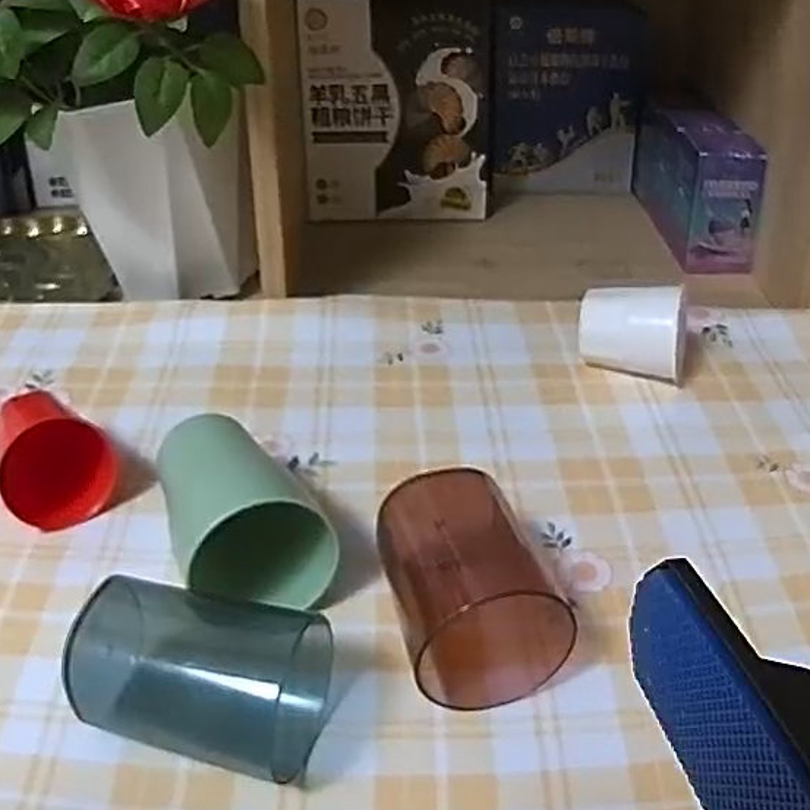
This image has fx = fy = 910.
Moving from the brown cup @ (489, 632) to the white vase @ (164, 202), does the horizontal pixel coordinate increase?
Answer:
no
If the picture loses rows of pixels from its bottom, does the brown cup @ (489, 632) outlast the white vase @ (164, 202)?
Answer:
no
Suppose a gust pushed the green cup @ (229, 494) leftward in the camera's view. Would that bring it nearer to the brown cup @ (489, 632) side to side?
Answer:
no
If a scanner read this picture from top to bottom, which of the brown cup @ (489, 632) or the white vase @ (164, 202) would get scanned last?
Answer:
the brown cup
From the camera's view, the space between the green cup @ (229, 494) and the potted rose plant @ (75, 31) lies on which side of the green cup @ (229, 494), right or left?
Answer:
left
